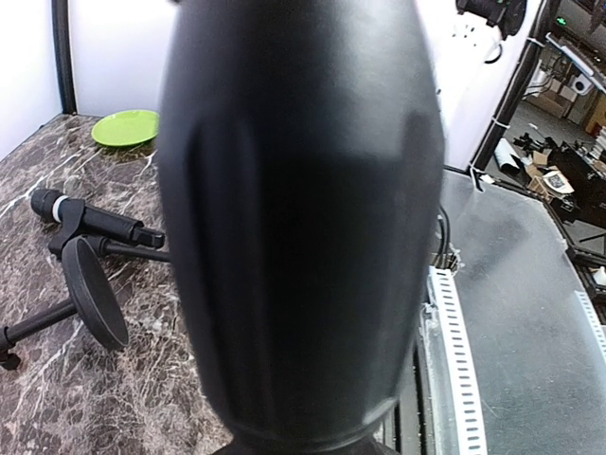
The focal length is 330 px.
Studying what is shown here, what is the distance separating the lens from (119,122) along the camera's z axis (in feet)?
1.889

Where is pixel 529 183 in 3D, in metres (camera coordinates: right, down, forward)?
(2.319, -0.449, 2.608)

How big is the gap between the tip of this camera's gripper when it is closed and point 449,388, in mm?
305

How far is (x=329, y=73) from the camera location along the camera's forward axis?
0.039m

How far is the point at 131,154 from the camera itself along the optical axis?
523 millimetres

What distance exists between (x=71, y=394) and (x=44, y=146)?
0.508 meters

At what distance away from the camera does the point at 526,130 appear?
336.7 centimetres

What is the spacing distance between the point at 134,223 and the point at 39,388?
0.215 meters

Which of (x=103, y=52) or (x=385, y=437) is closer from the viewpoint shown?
(x=385, y=437)

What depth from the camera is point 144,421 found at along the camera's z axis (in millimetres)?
238

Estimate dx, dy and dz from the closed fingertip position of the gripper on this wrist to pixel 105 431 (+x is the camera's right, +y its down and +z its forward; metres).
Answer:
(-0.174, 0.130, 0.128)

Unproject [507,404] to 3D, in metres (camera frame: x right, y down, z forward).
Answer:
(0.260, 0.213, 0.296)

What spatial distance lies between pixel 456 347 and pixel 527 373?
0.412 feet

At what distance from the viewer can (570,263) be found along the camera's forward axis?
53.3 cm

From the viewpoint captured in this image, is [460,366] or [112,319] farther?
[460,366]

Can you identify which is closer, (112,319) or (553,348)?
(112,319)

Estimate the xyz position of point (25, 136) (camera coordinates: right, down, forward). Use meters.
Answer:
(-0.600, -0.206, 0.527)

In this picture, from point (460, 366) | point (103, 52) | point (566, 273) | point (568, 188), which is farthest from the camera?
point (568, 188)

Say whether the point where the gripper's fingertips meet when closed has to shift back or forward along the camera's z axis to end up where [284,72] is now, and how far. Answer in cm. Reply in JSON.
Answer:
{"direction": "back", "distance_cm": 5.4}

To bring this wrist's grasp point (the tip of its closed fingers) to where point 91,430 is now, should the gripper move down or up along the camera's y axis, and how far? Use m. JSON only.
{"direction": "down", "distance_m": 0.130}

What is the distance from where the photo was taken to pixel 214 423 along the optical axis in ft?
0.225

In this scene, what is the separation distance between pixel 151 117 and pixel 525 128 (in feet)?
14.852

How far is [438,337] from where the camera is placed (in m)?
0.359

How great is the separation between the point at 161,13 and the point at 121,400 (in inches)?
26.28

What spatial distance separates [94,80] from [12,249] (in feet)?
1.620

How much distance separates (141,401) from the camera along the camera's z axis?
0.251 meters

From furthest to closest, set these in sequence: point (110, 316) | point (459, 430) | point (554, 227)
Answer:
point (554, 227), point (459, 430), point (110, 316)
